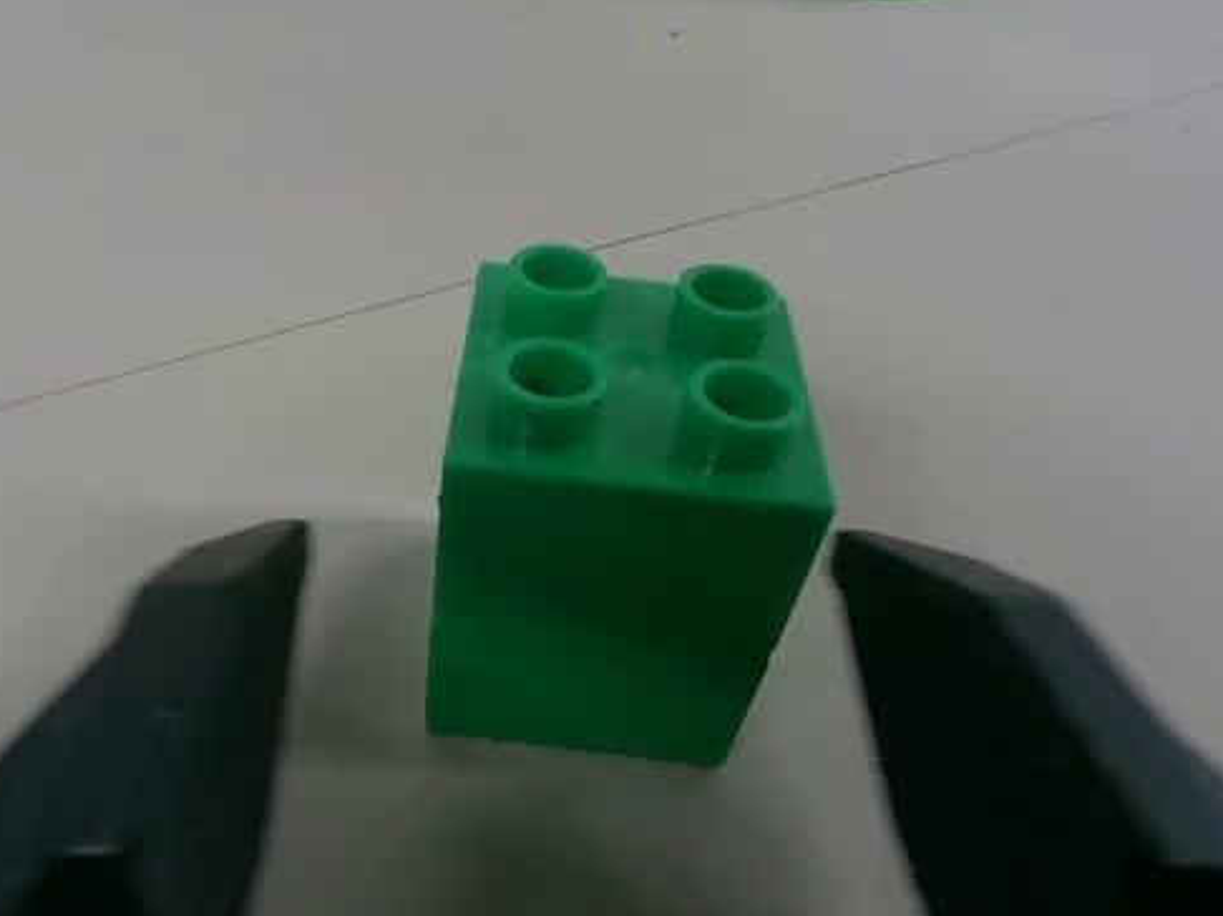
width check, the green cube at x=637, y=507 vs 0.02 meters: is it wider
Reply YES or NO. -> YES
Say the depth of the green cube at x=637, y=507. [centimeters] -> 8.4
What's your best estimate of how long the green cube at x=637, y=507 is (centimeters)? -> 5.0
